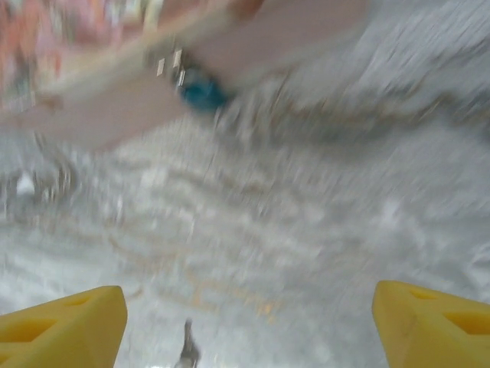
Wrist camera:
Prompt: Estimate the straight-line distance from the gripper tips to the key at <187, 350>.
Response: 14.5 centimetres

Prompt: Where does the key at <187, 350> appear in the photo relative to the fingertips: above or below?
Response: below

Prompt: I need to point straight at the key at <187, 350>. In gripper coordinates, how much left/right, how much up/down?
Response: 4.2 centimetres left, then 12.1 centimetres down

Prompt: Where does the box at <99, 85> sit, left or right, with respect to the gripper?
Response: left

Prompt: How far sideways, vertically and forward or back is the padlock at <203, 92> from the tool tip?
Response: 2.8 centimetres left, then 4.3 centimetres up, then 13.1 centimetres forward

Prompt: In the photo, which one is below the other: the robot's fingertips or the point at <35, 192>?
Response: the robot's fingertips

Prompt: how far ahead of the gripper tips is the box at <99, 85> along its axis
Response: 10.5 centimetres

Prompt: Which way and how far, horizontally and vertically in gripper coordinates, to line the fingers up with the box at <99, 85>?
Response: 8.2 centimetres left, then 5.1 centimetres up

